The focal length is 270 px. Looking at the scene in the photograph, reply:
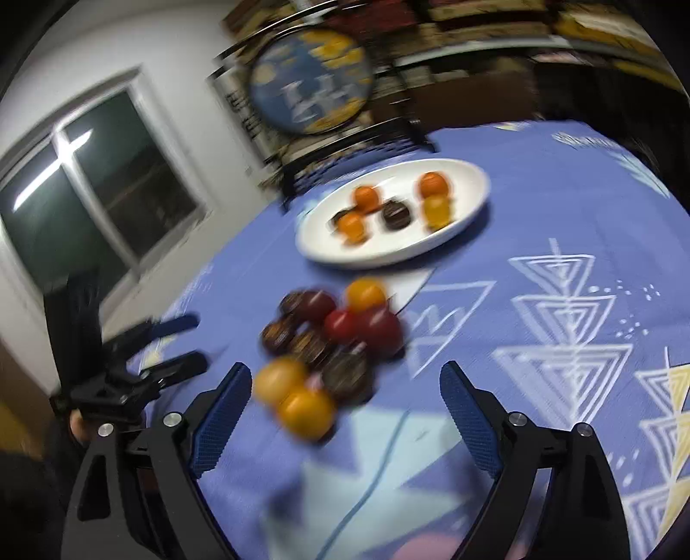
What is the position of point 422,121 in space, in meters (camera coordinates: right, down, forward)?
(0.369, -0.843, 1.066)

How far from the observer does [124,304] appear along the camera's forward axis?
0.95m

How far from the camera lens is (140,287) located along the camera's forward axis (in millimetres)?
1022

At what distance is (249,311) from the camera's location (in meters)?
0.33

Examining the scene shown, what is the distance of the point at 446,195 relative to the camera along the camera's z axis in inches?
11.50

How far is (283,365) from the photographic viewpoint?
0.19 metres

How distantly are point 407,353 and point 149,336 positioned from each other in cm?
24.2

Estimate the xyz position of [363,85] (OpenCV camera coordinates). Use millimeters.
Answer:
(37, -481, 476)

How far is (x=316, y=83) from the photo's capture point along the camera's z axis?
46.9cm

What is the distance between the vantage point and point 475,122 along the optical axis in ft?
3.07

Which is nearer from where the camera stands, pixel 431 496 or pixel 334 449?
pixel 431 496

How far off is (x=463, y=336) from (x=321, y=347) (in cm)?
11.0

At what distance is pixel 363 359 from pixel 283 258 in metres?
0.27

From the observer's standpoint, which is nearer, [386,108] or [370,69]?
[370,69]

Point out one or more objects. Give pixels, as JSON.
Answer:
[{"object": "dark window", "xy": [99, 181]}]

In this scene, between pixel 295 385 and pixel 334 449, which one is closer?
pixel 334 449

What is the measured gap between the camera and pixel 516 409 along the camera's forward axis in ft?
0.40

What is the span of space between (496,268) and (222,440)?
23.5cm
